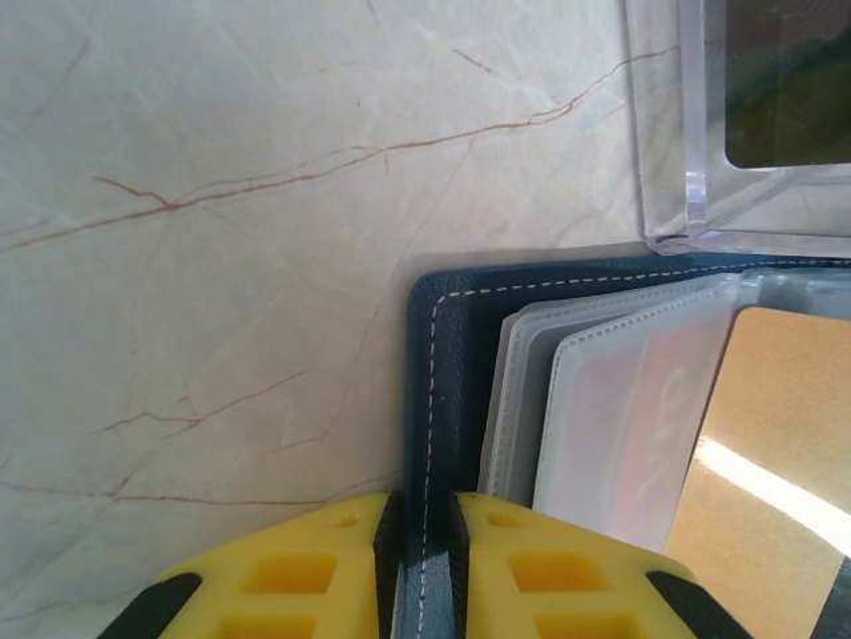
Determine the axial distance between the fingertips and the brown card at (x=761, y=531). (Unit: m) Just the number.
0.011
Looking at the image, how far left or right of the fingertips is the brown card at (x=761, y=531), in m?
right 0.073
